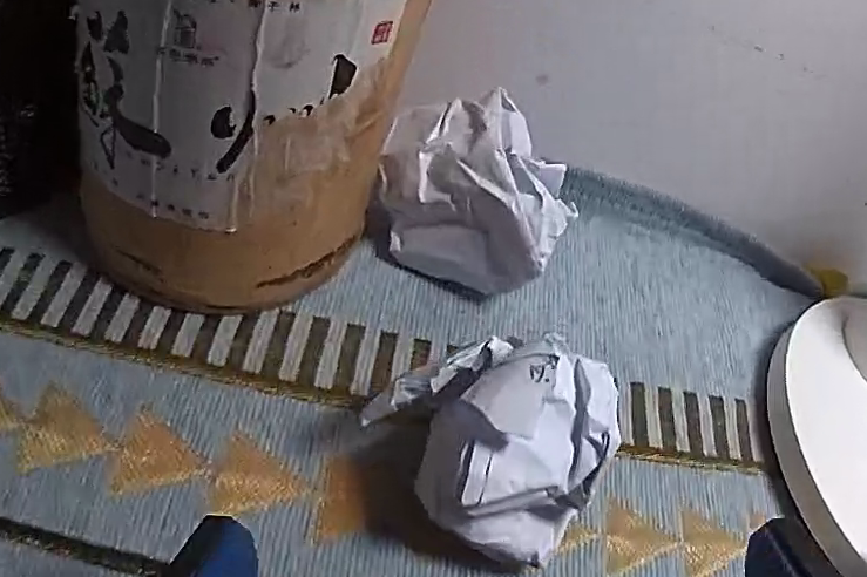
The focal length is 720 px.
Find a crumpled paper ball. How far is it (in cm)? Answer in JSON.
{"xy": [509, 441], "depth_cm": 16.0}
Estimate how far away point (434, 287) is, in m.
0.24
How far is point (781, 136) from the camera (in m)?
0.27
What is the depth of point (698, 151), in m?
0.27
